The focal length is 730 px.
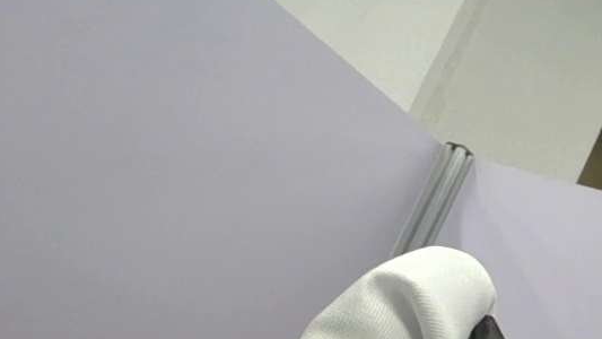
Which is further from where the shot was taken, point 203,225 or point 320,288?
point 320,288

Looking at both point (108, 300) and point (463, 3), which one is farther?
point (463, 3)

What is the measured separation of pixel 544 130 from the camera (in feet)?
5.05

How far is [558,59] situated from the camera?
5.000 feet

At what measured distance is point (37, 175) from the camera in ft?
2.20

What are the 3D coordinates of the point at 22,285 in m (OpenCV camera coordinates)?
(-0.232, 0.101, 0.674)

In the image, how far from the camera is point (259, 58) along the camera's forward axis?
2.554 ft

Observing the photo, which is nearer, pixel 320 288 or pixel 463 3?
pixel 320 288

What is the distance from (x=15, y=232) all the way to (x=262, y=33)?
297 millimetres

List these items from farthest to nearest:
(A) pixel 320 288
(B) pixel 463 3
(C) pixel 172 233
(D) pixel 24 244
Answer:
(B) pixel 463 3
(A) pixel 320 288
(C) pixel 172 233
(D) pixel 24 244

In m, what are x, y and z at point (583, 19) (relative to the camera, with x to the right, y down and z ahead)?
(0.618, -0.334, 1.551)

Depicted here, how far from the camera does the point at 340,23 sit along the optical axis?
1541 mm

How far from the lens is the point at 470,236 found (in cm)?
92.1

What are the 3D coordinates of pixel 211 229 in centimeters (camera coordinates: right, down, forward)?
(-8.7, 6.3, 77.4)

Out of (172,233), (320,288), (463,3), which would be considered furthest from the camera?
(463,3)

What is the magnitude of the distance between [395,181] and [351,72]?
15.6 cm

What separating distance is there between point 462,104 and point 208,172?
2.403 ft

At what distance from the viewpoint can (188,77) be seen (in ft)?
2.41

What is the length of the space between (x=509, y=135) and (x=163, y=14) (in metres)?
0.93

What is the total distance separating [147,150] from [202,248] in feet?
0.38

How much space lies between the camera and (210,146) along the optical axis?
2.495 feet

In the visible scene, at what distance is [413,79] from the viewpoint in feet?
4.34

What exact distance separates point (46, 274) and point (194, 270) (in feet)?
0.46
